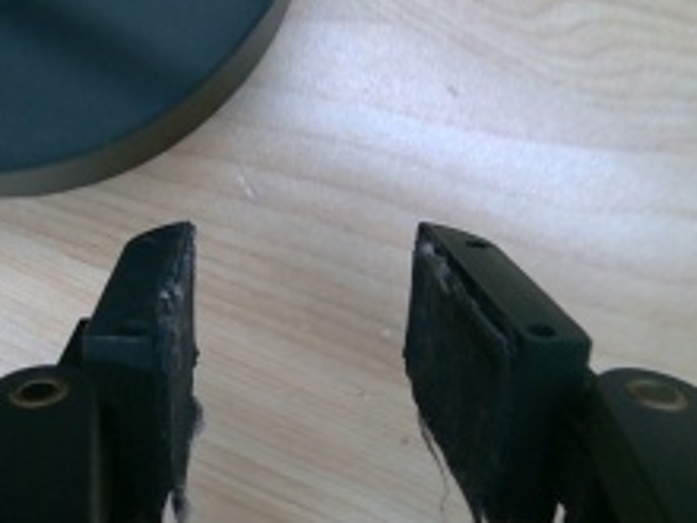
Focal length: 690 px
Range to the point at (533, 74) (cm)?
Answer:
18.1 centimetres.
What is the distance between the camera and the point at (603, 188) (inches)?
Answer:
7.2 inches.
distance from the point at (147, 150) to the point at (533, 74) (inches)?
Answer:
3.9 inches.
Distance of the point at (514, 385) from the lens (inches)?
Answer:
3.1 inches.
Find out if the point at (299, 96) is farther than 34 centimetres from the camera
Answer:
Nope.
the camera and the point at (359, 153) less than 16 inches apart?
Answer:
Yep.
